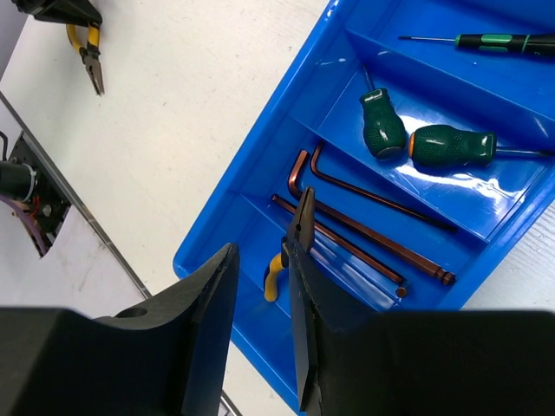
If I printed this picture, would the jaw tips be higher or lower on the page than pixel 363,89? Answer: Lower.
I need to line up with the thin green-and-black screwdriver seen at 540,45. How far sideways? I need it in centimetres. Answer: Right 19.7cm.
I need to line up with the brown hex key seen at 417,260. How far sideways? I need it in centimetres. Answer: Right 10.9cm.
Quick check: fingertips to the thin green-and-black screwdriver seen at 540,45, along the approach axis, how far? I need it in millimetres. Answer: ~170mm.
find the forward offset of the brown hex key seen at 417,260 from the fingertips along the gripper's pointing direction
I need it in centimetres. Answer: ~5.0cm.
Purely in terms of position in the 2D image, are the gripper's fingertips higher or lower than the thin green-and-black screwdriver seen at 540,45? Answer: Lower.
